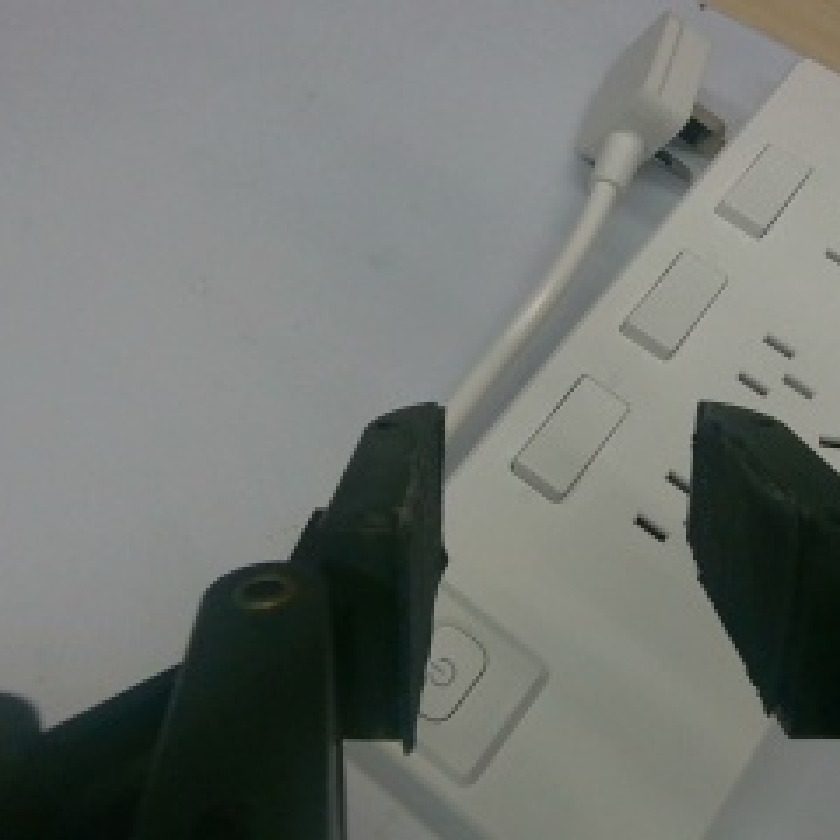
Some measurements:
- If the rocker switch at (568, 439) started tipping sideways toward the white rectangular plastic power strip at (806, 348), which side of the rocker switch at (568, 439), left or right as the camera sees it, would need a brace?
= right
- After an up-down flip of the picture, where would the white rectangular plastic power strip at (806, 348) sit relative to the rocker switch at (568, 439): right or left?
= right
